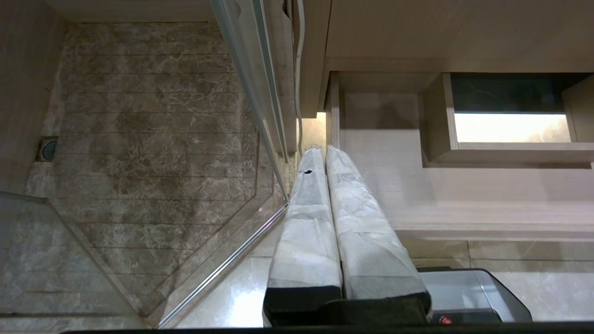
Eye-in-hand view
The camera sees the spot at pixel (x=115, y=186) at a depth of one thousand thirty millimetres.
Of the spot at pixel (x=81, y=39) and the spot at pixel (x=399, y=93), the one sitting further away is the spot at pixel (x=81, y=39).
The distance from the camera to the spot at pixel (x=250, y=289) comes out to nine hundred fifty-nine millimetres.
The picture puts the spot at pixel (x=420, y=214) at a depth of seven hundred fifty-five millimetres.
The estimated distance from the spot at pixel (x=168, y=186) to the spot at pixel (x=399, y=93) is eight hundred millimetres.
